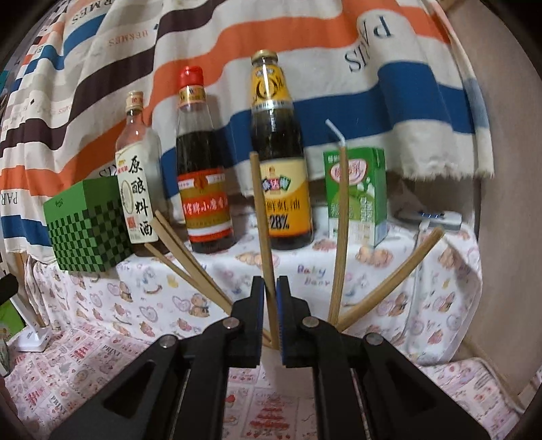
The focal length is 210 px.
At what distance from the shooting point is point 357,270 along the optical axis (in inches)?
8.21

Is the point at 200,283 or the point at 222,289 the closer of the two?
the point at 200,283

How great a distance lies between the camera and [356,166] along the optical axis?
7.74 inches

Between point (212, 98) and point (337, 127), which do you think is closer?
point (337, 127)

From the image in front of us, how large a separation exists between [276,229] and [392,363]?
0.601 ft

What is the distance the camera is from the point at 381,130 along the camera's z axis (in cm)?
21.3

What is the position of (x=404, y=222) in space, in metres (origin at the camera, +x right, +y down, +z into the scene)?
(0.177, -0.008, 0.230)

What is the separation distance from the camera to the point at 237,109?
22.6cm

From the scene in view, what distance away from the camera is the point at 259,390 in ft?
0.611

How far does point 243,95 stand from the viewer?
0.710 ft

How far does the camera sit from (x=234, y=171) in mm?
265

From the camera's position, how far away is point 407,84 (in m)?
0.124

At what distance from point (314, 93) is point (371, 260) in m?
0.214

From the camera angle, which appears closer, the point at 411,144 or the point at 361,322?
the point at 411,144

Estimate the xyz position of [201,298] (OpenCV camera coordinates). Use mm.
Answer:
(-85, 86, 236)

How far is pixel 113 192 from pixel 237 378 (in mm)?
312

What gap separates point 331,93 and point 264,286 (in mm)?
245
